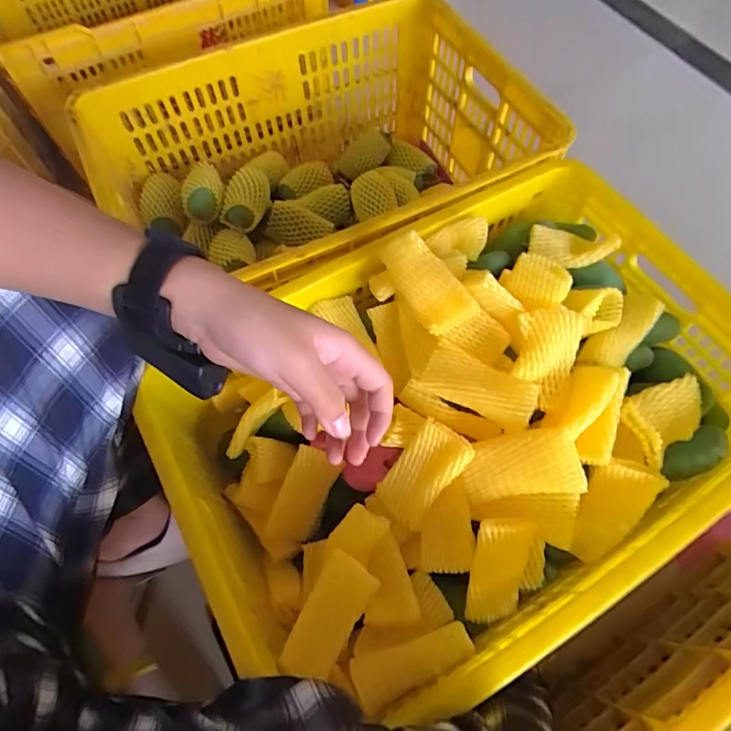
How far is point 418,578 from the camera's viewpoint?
0.486 metres

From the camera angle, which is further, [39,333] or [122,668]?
[122,668]

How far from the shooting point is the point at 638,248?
22.23 inches

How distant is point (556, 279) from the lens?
0.447m

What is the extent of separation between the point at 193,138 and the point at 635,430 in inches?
30.75

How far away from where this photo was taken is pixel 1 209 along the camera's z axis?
0.266 meters

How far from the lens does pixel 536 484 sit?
17.17 inches

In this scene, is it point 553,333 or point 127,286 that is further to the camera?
point 553,333

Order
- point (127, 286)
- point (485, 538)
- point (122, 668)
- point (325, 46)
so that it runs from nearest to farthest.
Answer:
point (127, 286), point (485, 538), point (122, 668), point (325, 46)

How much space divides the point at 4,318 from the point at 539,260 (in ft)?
1.444

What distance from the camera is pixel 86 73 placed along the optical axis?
0.800m

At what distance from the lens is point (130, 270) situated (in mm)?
267

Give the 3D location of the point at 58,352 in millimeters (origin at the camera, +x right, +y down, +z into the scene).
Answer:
(-219, -10, 344)

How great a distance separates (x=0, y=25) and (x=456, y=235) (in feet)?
3.462

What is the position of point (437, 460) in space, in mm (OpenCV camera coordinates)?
(72, 93, 463)

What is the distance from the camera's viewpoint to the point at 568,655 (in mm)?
610

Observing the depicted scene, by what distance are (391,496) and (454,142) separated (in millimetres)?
667

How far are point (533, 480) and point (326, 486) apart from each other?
24.0 cm

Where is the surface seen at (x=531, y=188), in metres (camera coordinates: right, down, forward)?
(0.212, -0.224, 0.595)

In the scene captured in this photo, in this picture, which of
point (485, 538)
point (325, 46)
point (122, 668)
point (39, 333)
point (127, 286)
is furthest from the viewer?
point (325, 46)

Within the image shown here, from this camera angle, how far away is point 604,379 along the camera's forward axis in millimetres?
445

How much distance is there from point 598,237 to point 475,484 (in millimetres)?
366

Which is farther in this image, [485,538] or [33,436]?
[485,538]
